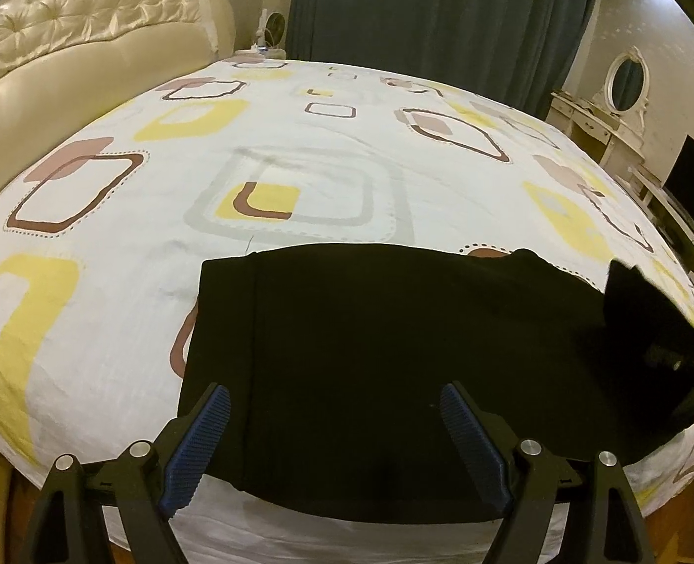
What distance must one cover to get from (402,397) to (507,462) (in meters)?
0.10

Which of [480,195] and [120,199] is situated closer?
[120,199]

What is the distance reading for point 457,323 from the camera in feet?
0.66

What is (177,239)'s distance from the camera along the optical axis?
0.834ft

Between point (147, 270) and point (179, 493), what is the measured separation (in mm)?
223

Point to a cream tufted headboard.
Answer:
(61, 49)

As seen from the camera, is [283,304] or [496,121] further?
[496,121]

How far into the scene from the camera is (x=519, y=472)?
0.06m

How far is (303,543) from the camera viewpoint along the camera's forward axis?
121 mm

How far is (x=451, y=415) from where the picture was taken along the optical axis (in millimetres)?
100

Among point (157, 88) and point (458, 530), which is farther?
point (157, 88)

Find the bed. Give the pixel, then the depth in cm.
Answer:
[284,138], 43.4 cm

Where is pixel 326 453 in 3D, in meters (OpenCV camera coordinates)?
(-0.010, 0.085, 0.134)

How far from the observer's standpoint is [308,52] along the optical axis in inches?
85.39

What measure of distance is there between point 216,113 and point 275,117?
14.0cm

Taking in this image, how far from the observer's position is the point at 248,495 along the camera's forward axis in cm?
13.0

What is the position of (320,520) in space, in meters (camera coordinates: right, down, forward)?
(-0.014, 0.131, 0.129)

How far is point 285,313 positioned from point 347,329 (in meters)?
0.04

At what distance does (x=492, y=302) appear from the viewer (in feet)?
0.72
